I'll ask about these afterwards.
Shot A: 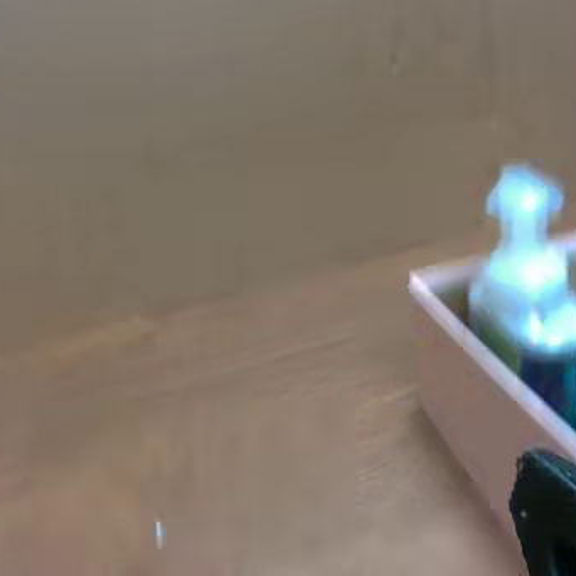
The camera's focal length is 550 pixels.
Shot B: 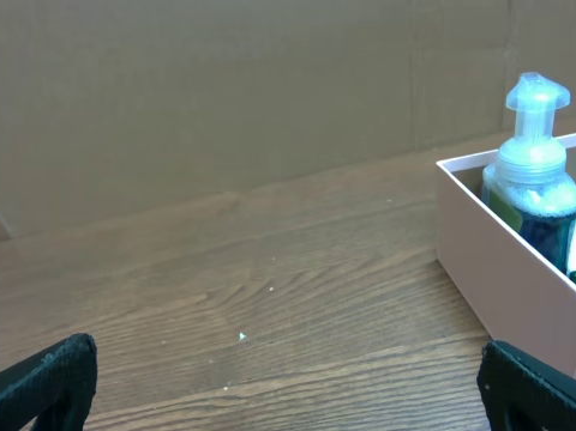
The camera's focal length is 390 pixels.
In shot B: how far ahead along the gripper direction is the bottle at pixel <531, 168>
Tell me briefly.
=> 0.177 m or so.
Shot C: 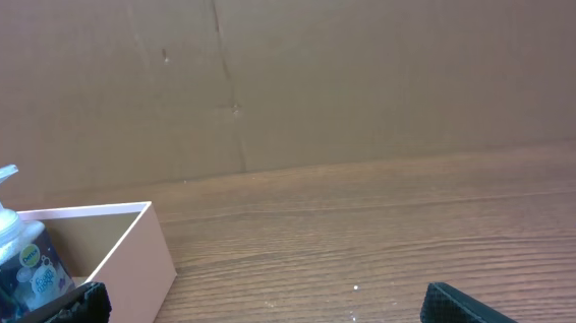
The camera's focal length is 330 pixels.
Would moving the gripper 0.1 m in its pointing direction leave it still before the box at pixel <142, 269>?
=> yes
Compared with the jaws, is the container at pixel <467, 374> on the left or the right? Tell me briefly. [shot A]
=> Easy: right.
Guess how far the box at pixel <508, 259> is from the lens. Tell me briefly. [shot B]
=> The camera is 0.243 m from the box at pixel <508, 259>.
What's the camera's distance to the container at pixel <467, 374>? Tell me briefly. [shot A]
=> 0.297 m.
